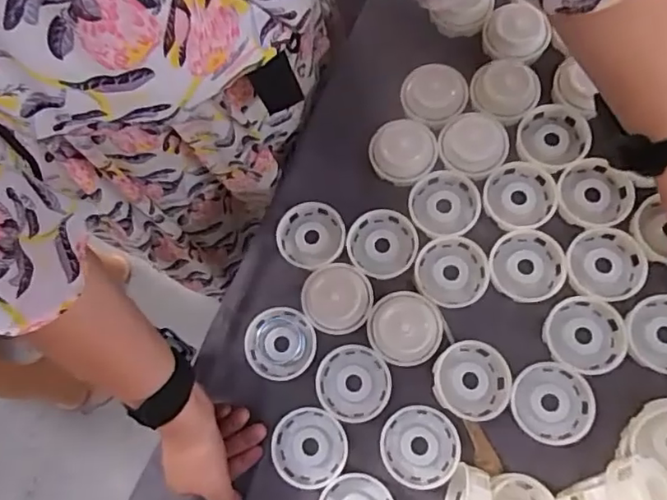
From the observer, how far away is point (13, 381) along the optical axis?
0.92 m

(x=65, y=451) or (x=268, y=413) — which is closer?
(x=268, y=413)

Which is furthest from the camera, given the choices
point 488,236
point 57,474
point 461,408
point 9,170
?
point 57,474

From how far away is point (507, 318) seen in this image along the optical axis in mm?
489

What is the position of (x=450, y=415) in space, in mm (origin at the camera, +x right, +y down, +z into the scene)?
(94, 134, 466)

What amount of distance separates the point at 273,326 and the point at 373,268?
105mm

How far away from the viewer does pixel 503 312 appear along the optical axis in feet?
1.61

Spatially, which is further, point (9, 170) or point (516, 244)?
point (516, 244)

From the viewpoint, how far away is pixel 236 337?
1.658 feet

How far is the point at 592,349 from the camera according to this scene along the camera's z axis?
0.47m

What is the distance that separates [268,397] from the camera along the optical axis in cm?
48.1

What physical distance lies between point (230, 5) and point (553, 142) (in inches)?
13.57

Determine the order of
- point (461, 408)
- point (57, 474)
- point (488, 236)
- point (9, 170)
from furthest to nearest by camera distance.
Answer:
point (57, 474) > point (488, 236) > point (461, 408) > point (9, 170)

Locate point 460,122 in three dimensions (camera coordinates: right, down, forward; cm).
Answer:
(11.3, -11.4, 50.7)

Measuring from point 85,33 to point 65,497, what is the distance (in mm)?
1053

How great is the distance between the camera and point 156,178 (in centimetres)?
49.7

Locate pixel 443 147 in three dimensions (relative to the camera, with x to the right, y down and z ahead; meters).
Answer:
(0.100, -0.093, 0.516)

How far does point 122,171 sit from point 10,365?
2.071 ft

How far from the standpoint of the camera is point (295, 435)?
47.9cm

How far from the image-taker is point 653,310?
1.578 ft

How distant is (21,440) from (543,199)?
105.3 centimetres

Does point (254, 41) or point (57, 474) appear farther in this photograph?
point (57, 474)

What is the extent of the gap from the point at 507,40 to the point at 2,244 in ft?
1.48
